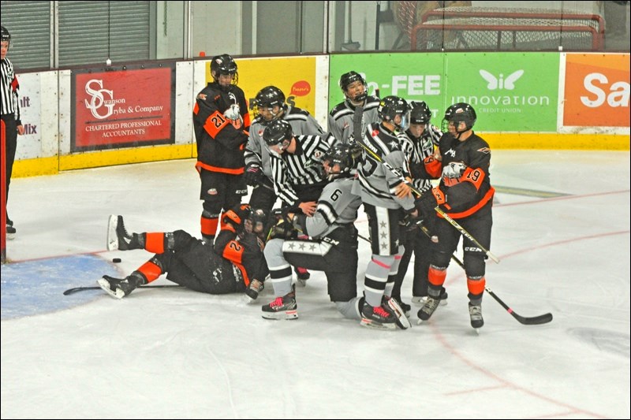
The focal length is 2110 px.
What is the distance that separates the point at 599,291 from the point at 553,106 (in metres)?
10.0

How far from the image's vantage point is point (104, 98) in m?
19.7

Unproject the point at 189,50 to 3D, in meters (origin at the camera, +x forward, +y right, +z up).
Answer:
(21.09, -1.26, 1.59)

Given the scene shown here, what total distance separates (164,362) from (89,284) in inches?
103

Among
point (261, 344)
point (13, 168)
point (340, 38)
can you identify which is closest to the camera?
point (261, 344)

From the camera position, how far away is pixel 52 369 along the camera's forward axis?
9840 millimetres

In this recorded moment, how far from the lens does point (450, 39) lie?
76.6 ft

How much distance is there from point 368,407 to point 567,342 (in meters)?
2.38

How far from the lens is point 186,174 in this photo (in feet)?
64.8

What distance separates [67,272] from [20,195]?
4.24m

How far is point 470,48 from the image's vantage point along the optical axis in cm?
2327

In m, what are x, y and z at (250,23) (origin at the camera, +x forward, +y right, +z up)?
(26.07, -0.80, 2.31)

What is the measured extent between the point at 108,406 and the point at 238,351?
5.58 ft

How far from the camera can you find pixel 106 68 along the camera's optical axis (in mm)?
19724

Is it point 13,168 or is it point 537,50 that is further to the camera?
point 537,50

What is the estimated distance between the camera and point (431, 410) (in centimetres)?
927

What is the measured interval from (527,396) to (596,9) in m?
15.3

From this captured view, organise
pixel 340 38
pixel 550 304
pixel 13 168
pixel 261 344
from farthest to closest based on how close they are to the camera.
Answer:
1. pixel 340 38
2. pixel 13 168
3. pixel 550 304
4. pixel 261 344

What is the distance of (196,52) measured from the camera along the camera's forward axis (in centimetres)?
2430

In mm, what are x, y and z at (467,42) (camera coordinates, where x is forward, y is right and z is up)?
(23477, 1688, 1859)

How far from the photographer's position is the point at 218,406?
918 cm

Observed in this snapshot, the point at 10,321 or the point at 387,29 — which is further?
the point at 387,29

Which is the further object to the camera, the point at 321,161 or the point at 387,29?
the point at 387,29
